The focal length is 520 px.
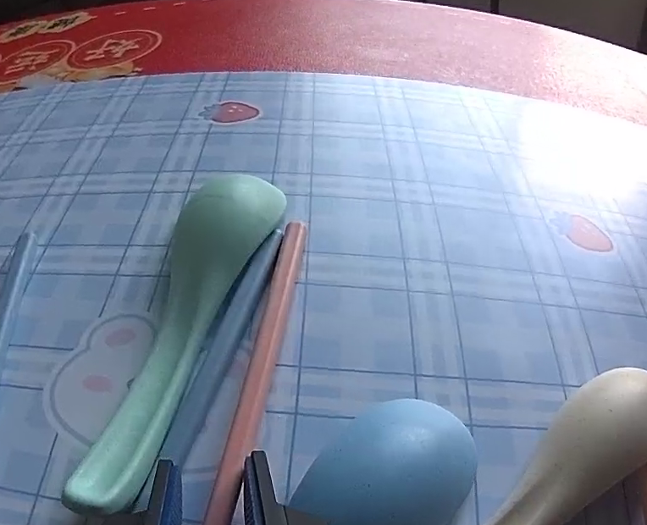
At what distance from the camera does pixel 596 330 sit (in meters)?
0.171

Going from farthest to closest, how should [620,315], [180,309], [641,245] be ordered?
1. [641,245]
2. [620,315]
3. [180,309]

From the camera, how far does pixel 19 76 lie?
1.065 ft

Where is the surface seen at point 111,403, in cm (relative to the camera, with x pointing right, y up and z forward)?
(-6.0, -4.0, 13.7)

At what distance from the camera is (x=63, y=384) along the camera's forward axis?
140 millimetres

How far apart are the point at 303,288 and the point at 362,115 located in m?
0.129

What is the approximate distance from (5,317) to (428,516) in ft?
0.475

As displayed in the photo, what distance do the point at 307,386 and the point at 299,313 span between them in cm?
2.8

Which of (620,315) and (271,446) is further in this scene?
(620,315)

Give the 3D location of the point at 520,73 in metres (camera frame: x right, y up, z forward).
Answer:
(0.145, 0.138, 0.342)

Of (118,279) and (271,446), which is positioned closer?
(271,446)

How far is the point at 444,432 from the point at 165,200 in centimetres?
14.2

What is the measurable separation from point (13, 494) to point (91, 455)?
0.093 feet

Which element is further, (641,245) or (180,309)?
(641,245)

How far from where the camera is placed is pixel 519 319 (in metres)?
0.171

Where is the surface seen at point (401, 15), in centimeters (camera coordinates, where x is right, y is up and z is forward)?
(7.6, 21.2, 41.4)

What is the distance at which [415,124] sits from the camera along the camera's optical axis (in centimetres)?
26.3

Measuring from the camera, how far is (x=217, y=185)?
187mm

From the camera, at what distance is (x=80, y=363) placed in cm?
14.6

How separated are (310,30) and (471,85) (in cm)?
13.1

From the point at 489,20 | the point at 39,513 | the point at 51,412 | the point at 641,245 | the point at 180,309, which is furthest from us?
the point at 489,20

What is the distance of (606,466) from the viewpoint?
0.115 metres

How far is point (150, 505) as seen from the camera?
3.52 inches
